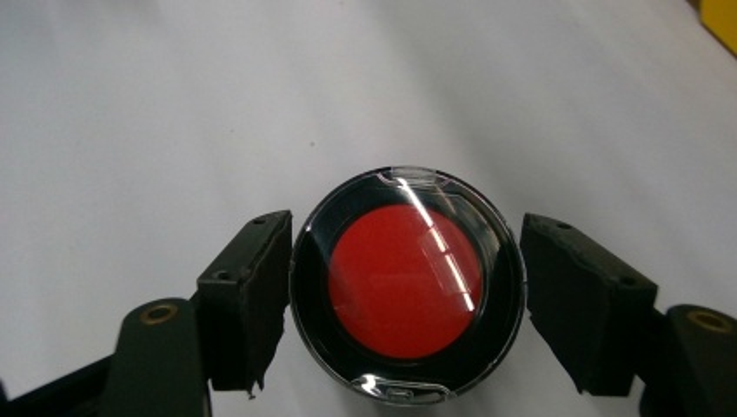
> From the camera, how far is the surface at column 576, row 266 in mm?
73 mm
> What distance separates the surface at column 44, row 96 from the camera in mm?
162 mm
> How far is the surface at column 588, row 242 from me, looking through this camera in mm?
80 mm
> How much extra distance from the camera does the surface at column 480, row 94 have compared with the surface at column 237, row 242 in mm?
72 mm
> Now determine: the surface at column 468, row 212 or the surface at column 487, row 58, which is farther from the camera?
The surface at column 487, row 58
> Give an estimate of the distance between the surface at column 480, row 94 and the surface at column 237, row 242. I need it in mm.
116 mm
